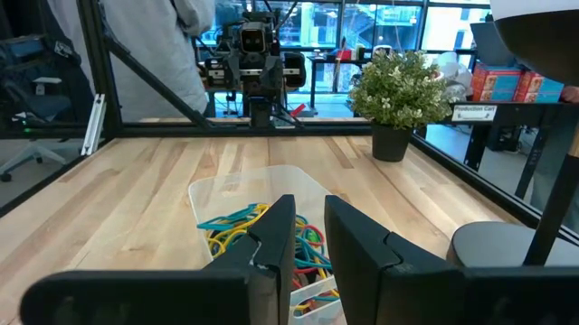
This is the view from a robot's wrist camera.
the spot at pixel (437, 264) observed depth ... 61 mm
estimated depth of the spot at pixel (109, 56) ... 660 mm
camera-to-spot at pixel (386, 298) distance ... 61 mm
distance from the spot at pixel (496, 148) to the spot at pixel (56, 99) ... 4146 mm
